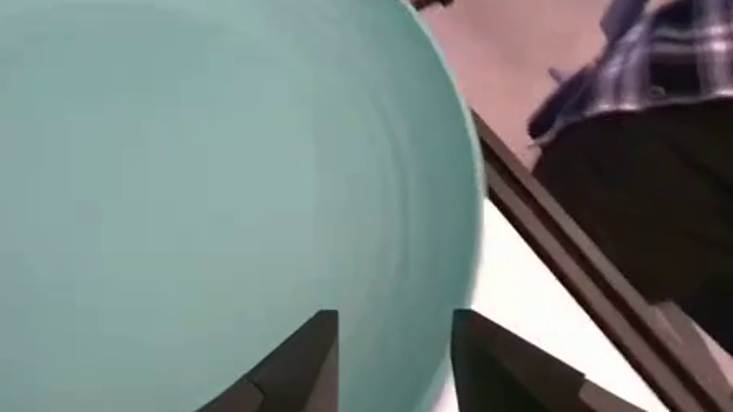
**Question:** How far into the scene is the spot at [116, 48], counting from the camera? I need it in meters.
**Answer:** 0.208m, roughly.

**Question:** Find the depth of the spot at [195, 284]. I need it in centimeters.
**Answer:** Roughly 18.1cm from the viewpoint.

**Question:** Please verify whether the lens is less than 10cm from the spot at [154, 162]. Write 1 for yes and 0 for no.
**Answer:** 0

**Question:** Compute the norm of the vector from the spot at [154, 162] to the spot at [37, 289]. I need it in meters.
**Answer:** roughly 0.060m

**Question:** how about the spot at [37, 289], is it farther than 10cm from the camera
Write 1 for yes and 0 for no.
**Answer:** 1

